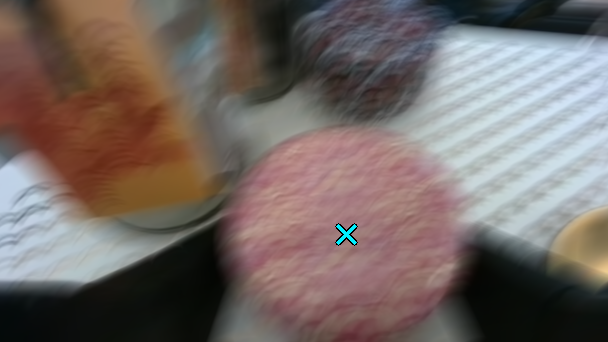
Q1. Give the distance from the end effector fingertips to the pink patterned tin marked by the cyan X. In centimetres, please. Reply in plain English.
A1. Distance from the fingertips to the pink patterned tin marked by the cyan X: 3.5 cm.

